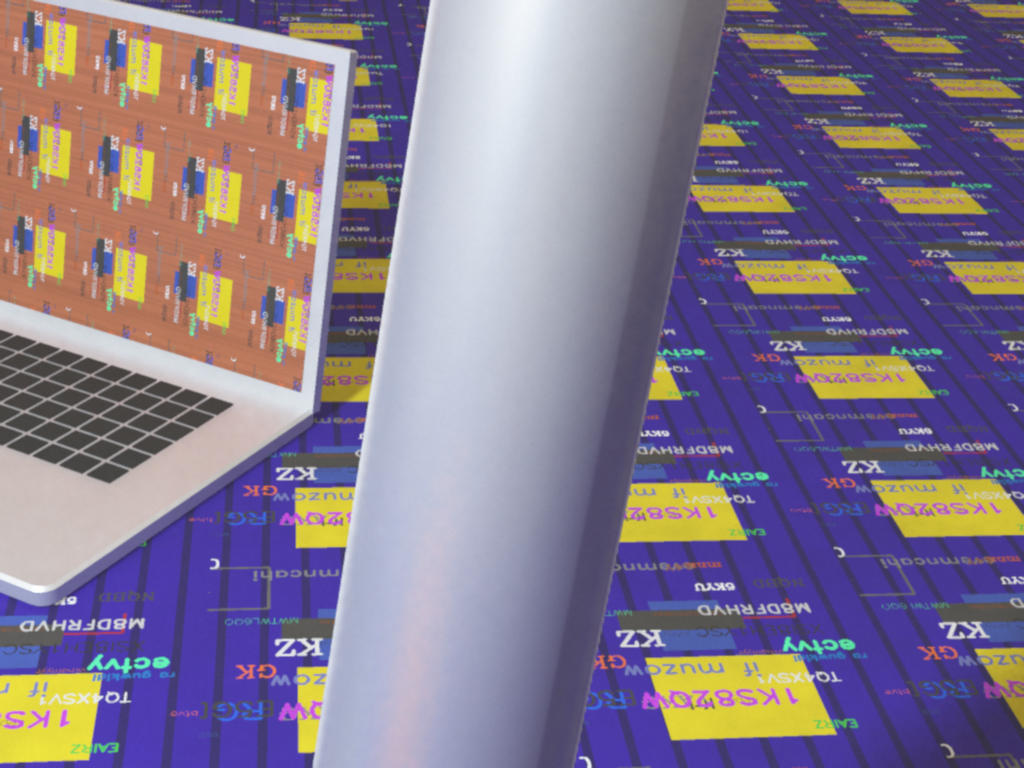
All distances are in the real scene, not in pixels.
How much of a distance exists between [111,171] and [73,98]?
1.99 inches

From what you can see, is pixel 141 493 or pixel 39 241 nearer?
pixel 141 493

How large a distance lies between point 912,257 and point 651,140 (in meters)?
0.971

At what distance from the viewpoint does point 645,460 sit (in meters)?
0.983

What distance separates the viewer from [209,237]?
99.7 cm

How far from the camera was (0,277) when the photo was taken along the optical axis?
1080 millimetres

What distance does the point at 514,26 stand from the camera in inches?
14.15

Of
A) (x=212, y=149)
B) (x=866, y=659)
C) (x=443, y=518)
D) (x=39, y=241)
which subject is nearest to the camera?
(x=443, y=518)

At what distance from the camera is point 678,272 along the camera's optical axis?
4.080ft

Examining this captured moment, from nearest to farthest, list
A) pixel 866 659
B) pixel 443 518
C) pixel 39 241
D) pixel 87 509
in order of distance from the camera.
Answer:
pixel 443 518 → pixel 866 659 → pixel 87 509 → pixel 39 241

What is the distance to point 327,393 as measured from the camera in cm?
103.7

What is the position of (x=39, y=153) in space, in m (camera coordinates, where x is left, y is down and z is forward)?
(0.295, -0.144, 1.043)

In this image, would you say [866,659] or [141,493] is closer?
[866,659]

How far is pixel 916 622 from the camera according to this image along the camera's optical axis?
0.847m

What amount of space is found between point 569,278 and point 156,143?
678mm

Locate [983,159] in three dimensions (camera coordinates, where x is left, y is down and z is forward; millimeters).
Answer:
(-430, -205, 1525)

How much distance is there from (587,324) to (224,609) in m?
0.490

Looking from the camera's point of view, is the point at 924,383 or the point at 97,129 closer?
the point at 97,129

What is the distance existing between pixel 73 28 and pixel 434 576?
2.339ft

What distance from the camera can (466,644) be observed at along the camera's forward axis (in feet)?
1.298

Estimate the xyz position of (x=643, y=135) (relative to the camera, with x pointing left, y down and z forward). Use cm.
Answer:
(-2.9, -5.5, 36.8)

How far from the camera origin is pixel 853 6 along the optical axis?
202.8 centimetres

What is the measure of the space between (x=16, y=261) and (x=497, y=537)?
76.0 cm
